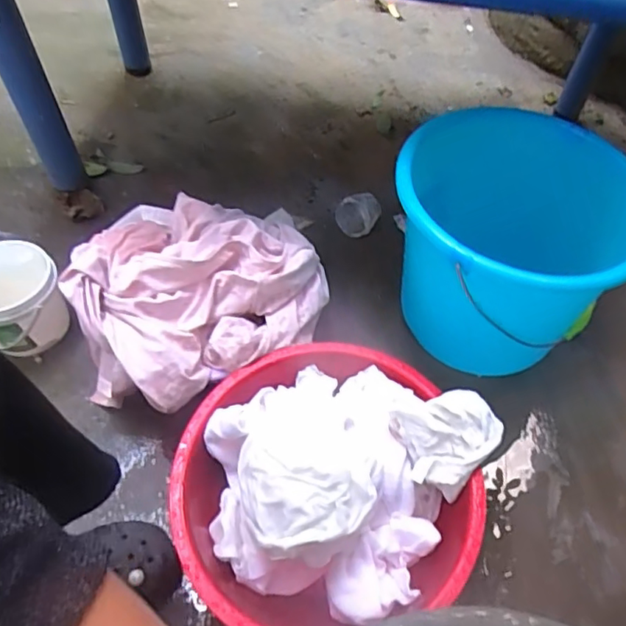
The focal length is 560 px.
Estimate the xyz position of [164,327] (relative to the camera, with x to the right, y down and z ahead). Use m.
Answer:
(-0.174, 0.013, 0.685)

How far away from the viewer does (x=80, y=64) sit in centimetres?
126.7

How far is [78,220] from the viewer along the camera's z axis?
966mm

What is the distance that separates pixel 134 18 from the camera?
3.751 ft

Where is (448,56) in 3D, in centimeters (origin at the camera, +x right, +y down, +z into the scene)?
(33.6, -63.2, 129.5)

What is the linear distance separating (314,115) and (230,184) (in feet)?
0.943

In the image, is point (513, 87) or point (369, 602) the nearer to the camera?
point (369, 602)

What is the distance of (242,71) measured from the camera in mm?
1253

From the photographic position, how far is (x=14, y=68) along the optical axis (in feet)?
2.611

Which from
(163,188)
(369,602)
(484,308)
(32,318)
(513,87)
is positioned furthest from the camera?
(513,87)

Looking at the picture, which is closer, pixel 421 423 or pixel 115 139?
pixel 421 423

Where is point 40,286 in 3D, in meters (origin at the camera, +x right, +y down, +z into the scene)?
(-0.346, -0.040, 0.745)

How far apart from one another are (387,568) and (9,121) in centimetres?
103.7

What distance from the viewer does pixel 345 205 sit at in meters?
0.978

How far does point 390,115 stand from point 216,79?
401 millimetres

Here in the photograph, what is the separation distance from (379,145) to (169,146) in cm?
42.6

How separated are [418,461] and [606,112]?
101.6 cm

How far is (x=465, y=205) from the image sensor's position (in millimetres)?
815

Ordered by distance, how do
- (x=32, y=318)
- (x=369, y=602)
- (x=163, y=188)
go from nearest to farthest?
(x=369, y=602) < (x=32, y=318) < (x=163, y=188)

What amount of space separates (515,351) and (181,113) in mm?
822

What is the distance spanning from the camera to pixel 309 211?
100.4 centimetres

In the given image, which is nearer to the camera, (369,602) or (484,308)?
(369,602)

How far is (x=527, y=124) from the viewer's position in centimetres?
74.5
